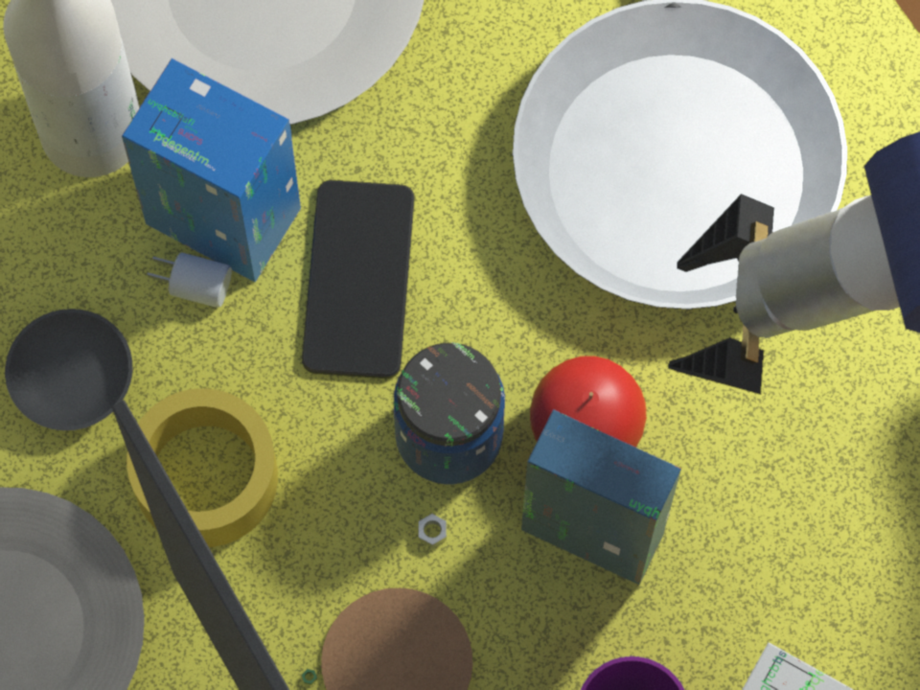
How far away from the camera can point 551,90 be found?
2.141 metres

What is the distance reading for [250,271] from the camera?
6.899 feet

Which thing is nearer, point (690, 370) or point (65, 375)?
point (690, 370)

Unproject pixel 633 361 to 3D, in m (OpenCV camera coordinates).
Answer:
(0.125, 0.012, 2.104)

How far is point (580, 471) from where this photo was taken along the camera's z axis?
1897mm

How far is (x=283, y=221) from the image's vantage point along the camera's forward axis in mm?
2109

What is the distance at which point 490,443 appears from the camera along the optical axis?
6.612ft

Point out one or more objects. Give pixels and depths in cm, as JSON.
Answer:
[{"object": "jar", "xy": [448, 413], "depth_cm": 198.3}, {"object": "box", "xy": [213, 169], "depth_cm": 196.8}]

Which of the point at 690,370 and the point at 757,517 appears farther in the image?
the point at 757,517

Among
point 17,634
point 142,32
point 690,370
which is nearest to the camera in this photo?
point 690,370

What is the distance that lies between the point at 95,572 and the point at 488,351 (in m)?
0.321

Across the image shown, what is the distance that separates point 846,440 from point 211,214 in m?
0.478

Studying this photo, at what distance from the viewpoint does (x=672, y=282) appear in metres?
2.119

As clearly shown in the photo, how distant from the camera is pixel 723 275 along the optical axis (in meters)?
2.121

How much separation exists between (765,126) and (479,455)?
0.345 meters

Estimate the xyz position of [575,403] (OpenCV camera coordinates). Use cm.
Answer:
(7.9, 4.1, 201.6)

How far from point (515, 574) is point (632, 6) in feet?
1.401

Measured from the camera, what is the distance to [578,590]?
2051 millimetres
